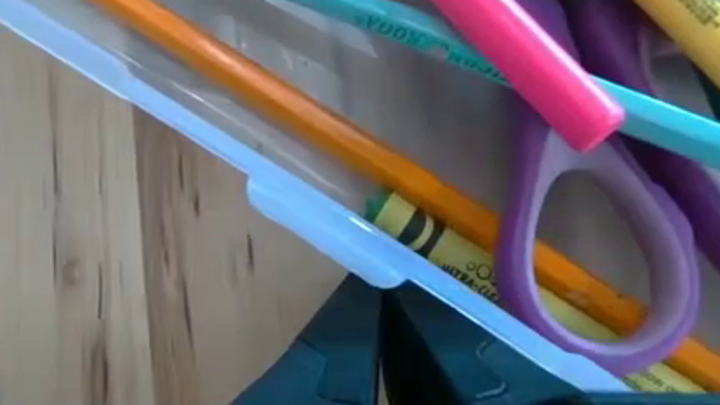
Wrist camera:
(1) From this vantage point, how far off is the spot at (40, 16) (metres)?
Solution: 0.120 metres
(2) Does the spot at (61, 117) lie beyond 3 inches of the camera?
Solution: yes
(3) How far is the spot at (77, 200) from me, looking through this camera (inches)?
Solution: 4.6 inches
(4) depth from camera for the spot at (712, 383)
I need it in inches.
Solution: 4.5 inches
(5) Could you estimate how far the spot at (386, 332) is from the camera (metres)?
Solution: 0.089 metres
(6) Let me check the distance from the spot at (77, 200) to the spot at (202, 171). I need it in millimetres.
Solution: 27 millimetres
